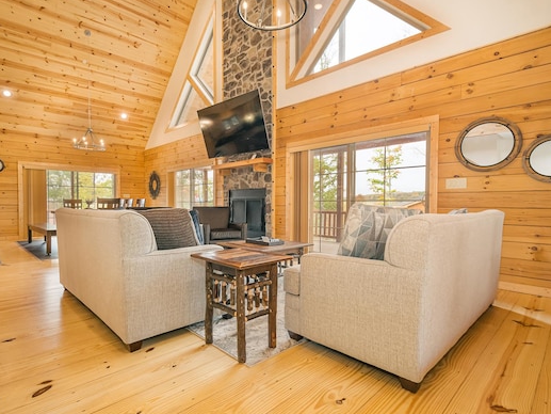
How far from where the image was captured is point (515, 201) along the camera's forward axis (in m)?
3.03

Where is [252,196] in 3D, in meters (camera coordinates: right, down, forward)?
(-0.43, -0.19, 5.52)

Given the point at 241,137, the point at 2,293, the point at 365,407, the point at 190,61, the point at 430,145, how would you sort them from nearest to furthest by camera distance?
1. the point at 365,407
2. the point at 2,293
3. the point at 430,145
4. the point at 241,137
5. the point at 190,61

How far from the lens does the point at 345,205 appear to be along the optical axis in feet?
15.3

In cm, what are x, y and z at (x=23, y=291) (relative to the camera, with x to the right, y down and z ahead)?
(-248, 83, 296)

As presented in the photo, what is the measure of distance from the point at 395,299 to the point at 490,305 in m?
1.81

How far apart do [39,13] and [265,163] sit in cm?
467

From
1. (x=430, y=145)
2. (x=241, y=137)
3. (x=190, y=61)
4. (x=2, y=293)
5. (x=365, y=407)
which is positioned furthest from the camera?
(x=190, y=61)

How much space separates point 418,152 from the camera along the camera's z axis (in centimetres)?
403

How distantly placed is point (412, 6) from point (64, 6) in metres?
5.62

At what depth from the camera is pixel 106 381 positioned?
5.08ft

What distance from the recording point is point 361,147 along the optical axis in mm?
4476

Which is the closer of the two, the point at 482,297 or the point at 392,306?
the point at 392,306

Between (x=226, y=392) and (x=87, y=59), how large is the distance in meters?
6.87

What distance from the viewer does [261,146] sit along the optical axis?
5.10 metres

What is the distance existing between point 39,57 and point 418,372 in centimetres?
747

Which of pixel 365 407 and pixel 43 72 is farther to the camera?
pixel 43 72

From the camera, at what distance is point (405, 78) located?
3651mm

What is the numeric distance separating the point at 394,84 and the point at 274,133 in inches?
80.0

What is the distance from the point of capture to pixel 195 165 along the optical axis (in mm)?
6946

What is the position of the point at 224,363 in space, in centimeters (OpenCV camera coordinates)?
(-29, 87, 173)

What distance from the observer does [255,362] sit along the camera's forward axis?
5.71 feet
